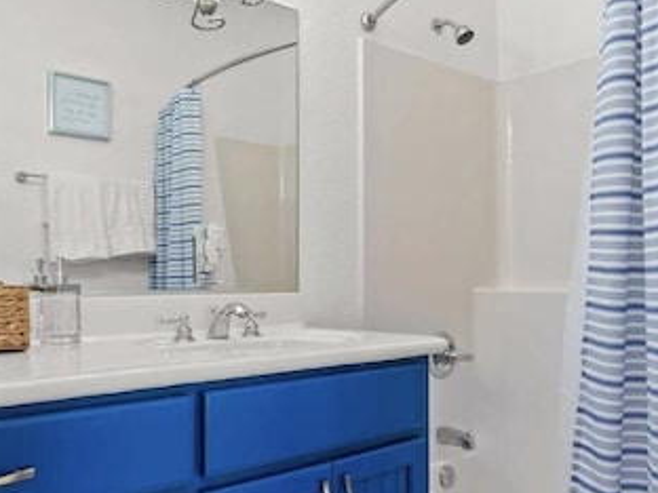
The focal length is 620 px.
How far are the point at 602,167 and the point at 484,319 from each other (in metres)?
1.08

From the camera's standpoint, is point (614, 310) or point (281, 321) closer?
point (614, 310)

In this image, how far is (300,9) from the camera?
1.90 metres

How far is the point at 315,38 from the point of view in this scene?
6.33ft

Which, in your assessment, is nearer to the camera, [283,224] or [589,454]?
[589,454]

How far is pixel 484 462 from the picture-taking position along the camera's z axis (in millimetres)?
2220

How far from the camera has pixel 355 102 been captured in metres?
2.01

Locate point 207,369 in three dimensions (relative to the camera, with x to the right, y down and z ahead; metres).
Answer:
(-0.20, 0.20, 0.99)

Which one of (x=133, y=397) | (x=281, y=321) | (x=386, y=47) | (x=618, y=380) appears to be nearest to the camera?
(x=133, y=397)

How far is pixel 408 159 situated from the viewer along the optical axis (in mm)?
2131

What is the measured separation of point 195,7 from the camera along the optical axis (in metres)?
1.67

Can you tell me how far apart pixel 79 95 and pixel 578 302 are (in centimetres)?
125

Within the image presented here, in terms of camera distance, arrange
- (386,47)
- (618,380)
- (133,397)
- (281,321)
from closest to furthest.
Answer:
1. (133,397)
2. (618,380)
3. (281,321)
4. (386,47)

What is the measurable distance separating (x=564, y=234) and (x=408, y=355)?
3.61ft

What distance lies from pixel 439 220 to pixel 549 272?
44cm

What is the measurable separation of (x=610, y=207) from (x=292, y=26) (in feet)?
3.52

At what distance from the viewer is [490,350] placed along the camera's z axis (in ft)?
7.44

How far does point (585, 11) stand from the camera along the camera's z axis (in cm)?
222

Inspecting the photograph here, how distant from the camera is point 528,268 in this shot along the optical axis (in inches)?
91.2

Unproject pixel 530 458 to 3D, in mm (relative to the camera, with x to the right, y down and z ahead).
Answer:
(684, 729, 2121)

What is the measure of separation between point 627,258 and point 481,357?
1087 millimetres

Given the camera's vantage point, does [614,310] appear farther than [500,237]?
No

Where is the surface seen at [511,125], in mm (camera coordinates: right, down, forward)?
(691, -459, 2425)
